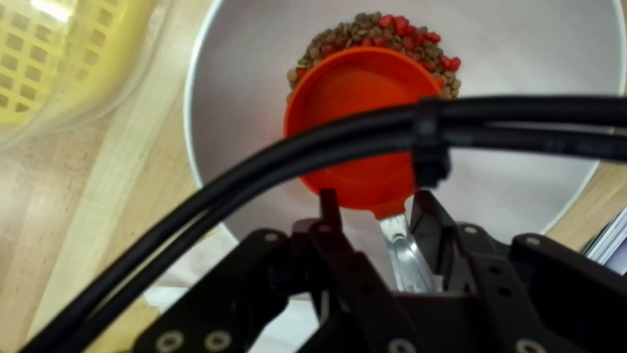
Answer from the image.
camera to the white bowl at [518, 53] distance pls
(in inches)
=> Approximately 6.6 in.
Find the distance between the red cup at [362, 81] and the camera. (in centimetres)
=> Around 18.4 cm.
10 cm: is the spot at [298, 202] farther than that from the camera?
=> Yes
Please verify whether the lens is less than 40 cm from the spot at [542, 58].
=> Yes
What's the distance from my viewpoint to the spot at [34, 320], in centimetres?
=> Somewhere near 27.4 cm.
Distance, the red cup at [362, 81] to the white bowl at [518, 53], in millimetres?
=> I'd say 73 mm.
